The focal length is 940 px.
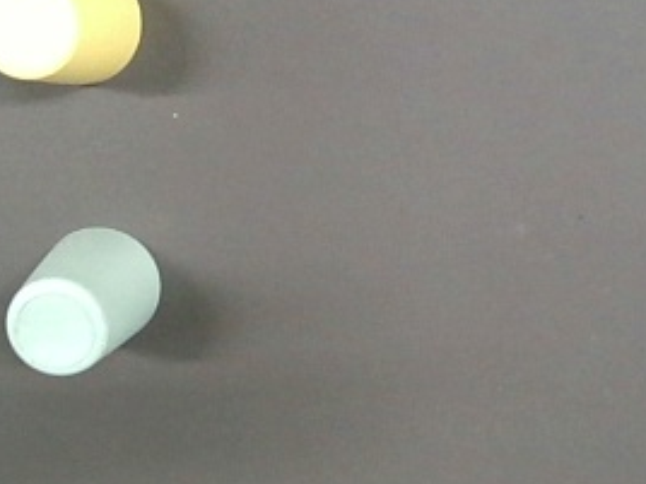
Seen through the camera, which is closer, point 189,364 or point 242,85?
point 242,85

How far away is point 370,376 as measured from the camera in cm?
60.6

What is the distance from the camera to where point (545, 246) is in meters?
0.578

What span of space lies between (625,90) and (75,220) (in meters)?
0.348

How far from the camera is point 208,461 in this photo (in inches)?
24.70

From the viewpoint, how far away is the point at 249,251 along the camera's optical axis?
1.936 ft

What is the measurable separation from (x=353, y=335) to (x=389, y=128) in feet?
0.443

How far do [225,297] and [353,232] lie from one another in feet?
0.301

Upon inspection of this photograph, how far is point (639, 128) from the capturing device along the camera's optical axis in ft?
1.826

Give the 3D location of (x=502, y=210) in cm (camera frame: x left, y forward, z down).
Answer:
(-11.1, 57.4, -2.0)

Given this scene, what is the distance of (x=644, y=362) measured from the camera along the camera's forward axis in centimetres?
59.3

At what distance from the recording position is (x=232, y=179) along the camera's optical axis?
0.579 meters

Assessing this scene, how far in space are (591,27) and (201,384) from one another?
33.2 centimetres

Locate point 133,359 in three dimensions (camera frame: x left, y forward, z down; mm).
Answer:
(122, 613, 76)

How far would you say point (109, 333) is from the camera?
0.523 meters

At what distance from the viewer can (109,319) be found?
52.3cm

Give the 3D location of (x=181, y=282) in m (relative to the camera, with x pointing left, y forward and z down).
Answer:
(0.089, 0.598, 0.026)

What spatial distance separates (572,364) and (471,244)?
104 millimetres

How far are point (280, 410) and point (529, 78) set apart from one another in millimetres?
265
